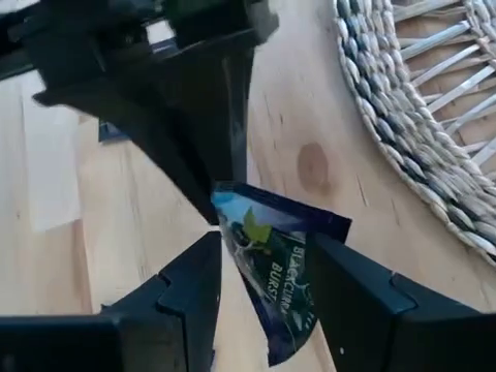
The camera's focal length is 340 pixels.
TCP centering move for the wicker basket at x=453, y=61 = 9.8 cm right and 5.6 cm up
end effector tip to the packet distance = 1.1 cm
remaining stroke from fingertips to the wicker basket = 8.5 cm
